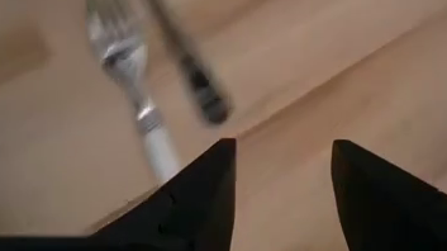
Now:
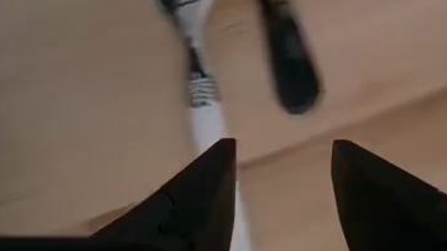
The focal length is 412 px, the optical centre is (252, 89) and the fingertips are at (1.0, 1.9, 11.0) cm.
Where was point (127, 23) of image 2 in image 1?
[91, 90]
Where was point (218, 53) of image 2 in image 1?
[155, 96]
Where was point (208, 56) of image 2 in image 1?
[148, 99]
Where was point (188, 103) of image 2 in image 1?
[140, 133]
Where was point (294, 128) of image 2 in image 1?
[220, 135]
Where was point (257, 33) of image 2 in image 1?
[177, 79]
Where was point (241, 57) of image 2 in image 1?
[169, 96]
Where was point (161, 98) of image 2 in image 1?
[121, 133]
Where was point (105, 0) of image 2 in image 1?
[75, 78]
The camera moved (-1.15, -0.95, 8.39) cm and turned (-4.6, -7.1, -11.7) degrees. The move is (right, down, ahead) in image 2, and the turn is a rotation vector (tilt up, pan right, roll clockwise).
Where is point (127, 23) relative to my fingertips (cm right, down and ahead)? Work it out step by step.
Same point in image 1: (91, 90)
Lens distortion: small
With the camera's turn undone = (91, 90) rotated by (4.6, 7.1, 11.7) degrees = (153, 31)
Parallax in x = 153 - 127 = 26 px
Pixels from centre = 153 - 252 = -99 px
Depth = (focal length * move right - pixels from centre * move ahead) / parallax = (412 * (-1.15) - (-99) * 8.39) / 26 = (-473.8 - (-830.61)) / 26 = 356.81 / 26 = 13.7 cm
Right of the camera = (x - centre x) * depth / focal length = (127 - 252) * 13.7 / 412 = -4.2 cm
Down from the camera = (y - centre y) * depth / focal length = (23 - 89) * 13.7 / 412 = -2.2 cm
Offset = (right, down, depth) - fingertips = (-4.2, -2.2, 13.7) - (1.0, 1.9, 11.0) = (-5.2, -4.1, 2.7) cm
Between the fingers? no
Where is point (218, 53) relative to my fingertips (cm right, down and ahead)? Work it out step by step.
Same point in image 1: (155, 96)
Lens distortion: small
With the camera's turn undone = (155, 96) rotated by (4.6, 7.1, 11.7) degrees = (211, 49)
Parallax in x = 211 - 218 = -7 px, too small to triangulate
Estimated depth ~ 15.8 cm
Right of the camera = (x - centre x) * depth / focal length = (218 - 252) * 15.8 / 412 = -1.3 cm
Down from the camera = (y - centre y) * depth / focal length = (53 - 89) * 15.8 / 412 = -1.4 cm
Offset = (right, down, depth) - fingertips = (-1.3, -1.4, 15.8) - (1.0, 1.9, 11.0) = (-2.3, -3.3, 4.8) cm
Between the fingers? no
